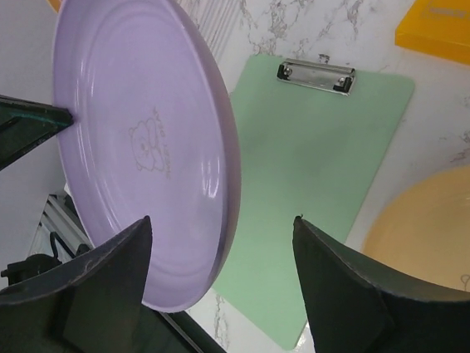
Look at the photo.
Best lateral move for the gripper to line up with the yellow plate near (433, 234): right.
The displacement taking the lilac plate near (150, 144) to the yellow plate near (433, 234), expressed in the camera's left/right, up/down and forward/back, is 8.8 inches right, 2.7 inches down and 2.8 inches forward.
